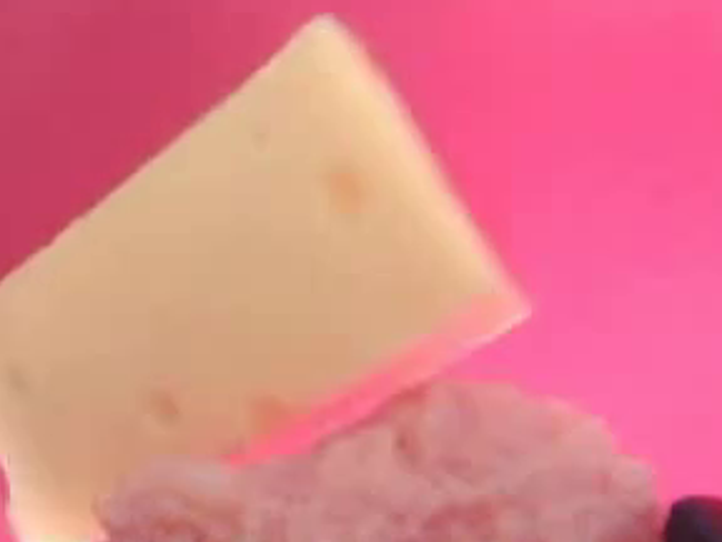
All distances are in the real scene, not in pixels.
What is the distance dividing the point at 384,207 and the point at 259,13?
0.176 ft

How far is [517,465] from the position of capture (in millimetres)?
116

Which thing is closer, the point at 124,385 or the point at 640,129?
the point at 124,385

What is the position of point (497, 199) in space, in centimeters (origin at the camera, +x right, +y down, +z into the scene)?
(1.8, -0.9, 16.2)

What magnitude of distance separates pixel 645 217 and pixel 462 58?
0.104 feet

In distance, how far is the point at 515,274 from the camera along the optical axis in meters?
0.160

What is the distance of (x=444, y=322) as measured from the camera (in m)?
0.117

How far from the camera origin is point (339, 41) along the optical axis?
12.0 centimetres

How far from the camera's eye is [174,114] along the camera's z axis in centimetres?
15.8

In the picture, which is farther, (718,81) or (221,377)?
(718,81)

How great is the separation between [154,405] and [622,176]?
7.0 cm

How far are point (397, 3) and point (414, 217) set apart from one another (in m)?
0.055

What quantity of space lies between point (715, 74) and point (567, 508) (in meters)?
0.076

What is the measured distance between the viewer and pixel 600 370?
159 mm

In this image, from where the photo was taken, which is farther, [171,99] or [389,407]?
[171,99]

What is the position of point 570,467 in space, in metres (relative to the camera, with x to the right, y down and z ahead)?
(0.019, 0.018, 0.116)

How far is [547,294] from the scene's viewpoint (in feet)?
0.526

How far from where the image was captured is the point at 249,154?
123 millimetres

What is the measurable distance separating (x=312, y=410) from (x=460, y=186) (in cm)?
4.8

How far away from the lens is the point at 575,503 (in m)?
0.115

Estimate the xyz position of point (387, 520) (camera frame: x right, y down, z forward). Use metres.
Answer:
(0.002, 0.023, 0.113)
